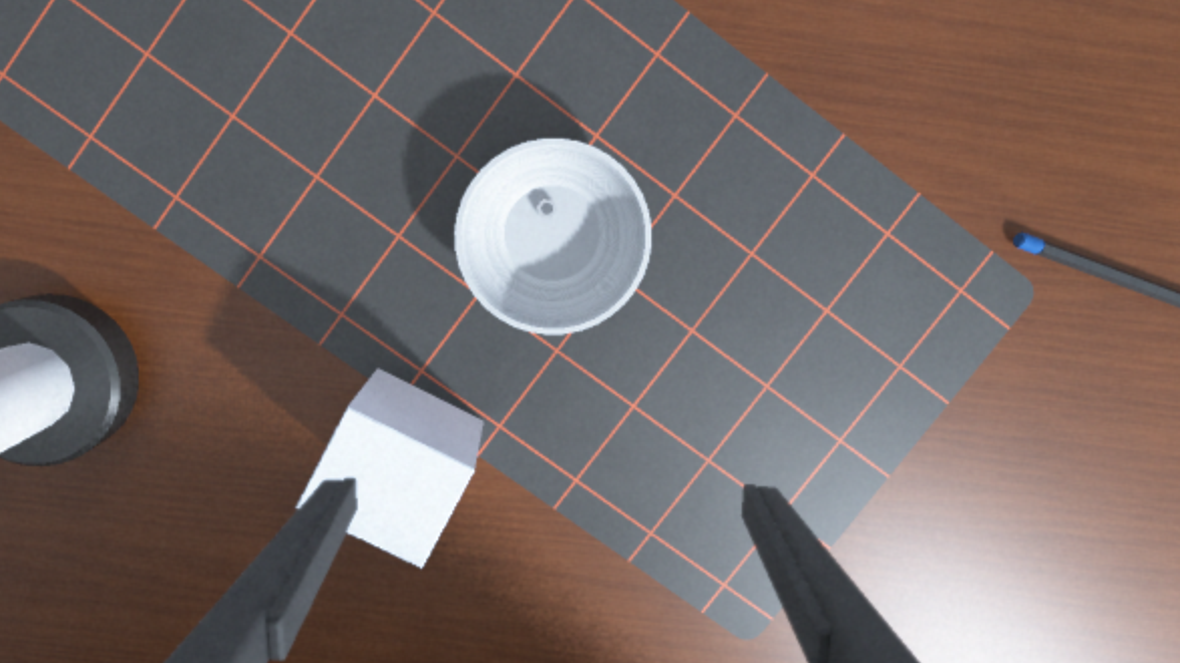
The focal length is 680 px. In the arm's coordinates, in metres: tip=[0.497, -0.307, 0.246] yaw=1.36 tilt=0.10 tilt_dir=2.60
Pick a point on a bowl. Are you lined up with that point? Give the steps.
Bowl: pixel (557, 250)
Going straight down, the gripper lands at: (536, 261)
Offset right in the picture ≈ 0.012 m
Offset up in the picture ≈ 0.007 m
Picture right, in the arm's axes = (cos(yaw), sin(yaw)) = (cos(1.36), sin(1.36)) = (0.209, 0.978)
Picture up, in the arm's axes = (-sin(yaw), cos(yaw)) = (-0.978, 0.209)
Move = offset right · picture right + offset up · picture up = 0.012 · (0.209, 0.978) + 0.007 · (-0.978, 0.209) = (-0.004, 0.013) m
New position = tip + move = (0.497, -0.307) + (-0.004, 0.013) = (0.493, -0.294) m
Length of the move = √((-0.004)² + 0.013²) = 0.014 m
Lined up (within 0.02 m)? 0.014 < 0.02, so yes
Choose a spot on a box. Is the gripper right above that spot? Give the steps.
Box: pixel (401, 465)
Going straight down, the gripper lands at: (536, 261)
Offset right in the picture ≈ -0.063 m
Offset up in the picture ≈ -0.088 m
Picture right, in the arm's axes = (cos(yaw), sin(yaw)) = (cos(1.36), sin(1.36)) = (0.209, 0.978)
Picture up, in the arm's axes = (-sin(yaw), cos(yaw)) = (-0.978, 0.209)
Move = offset right · picture right + offset up · picture up = -0.063 · (0.209, 0.978) + (-0.088) · (-0.978, 0.209) = (0.073, -0.080) m
New position = tip + move = (0.497, -0.307) + (0.073, -0.080) = (0.570, -0.387) m
Length of the move = √(0.073² + (-0.080)²) = 0.108 m
Lined up (within 0.02 m)? 0.108 ≥ 0.02, so no
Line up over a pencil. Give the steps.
Pencil: pixel (1102, 270)
Going straight down, the gripper lands at: (536, 261)
Offset right in the picture ≈ 0.311 m
Offset up in the picture ≈ -0.002 m
Picture right, in the arm's axes = (cos(yaw), sin(yaw)) = (cos(1.36), sin(1.36)) = (0.209, 0.978)
Picture up, in the arm's axes = (-sin(yaw), cos(yaw)) = (-0.978, 0.209)
Move = offset right · picture right + offset up · picture up = 0.311 · (0.209, 0.978) + (-0.002) · (-0.978, 0.209) = (0.067, 0.304) m
New position = tip + move = (0.497, -0.307) + (0.067, 0.304) = (0.564, -0.003) m
Length of the move = √(0.067² + 0.304²) = 0.311 m
Lined up before the move (within 0.02 m)? 0.311 ≥ 0.02, so no
